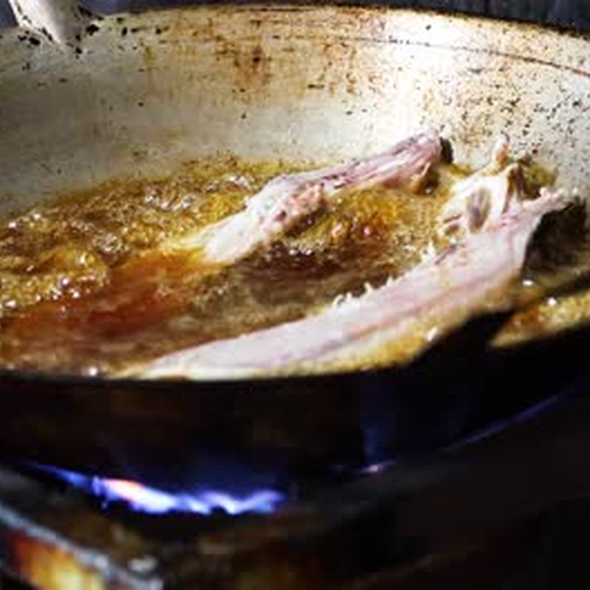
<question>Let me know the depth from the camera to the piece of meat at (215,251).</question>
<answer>~94.2 cm</answer>
